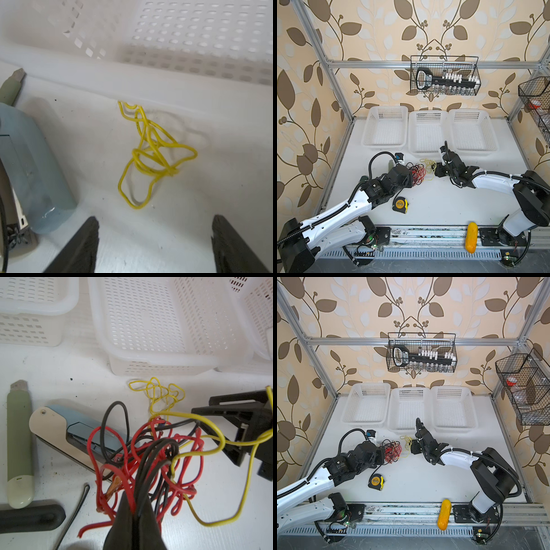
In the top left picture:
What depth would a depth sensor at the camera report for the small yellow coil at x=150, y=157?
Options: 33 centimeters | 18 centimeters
18 centimeters
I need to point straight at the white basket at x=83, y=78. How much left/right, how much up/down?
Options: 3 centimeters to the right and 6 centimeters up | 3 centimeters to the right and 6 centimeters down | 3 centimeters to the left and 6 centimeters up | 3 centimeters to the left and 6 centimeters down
3 centimeters to the left and 6 centimeters up
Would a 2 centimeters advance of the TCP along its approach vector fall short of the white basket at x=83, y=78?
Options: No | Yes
Yes
